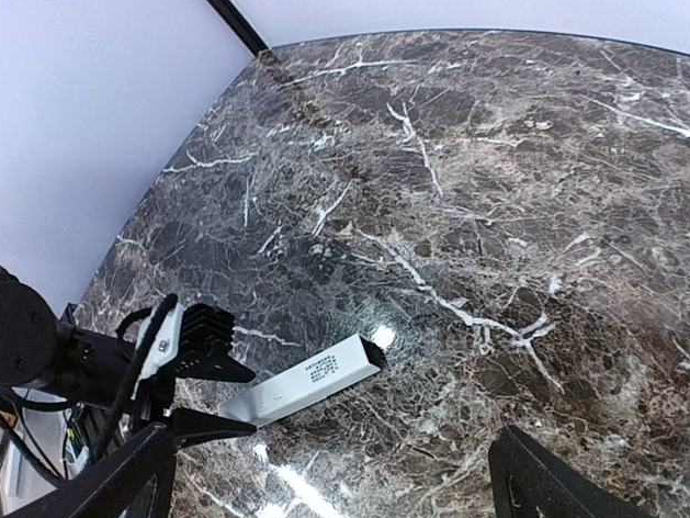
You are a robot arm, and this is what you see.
Q: For this image, determine the depth of point column 115, row 282. Measure in cm. Return JSON.
A: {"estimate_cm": 56.8}
Q: how far between point column 487, row 359 and point column 567, row 379
Measure in cm. Return JSON.
A: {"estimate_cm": 6.0}
Q: Along the camera's optical axis, how much farther is point column 543, row 159 than point column 567, row 379, in cm? Return JSON.
A: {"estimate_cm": 8.3}
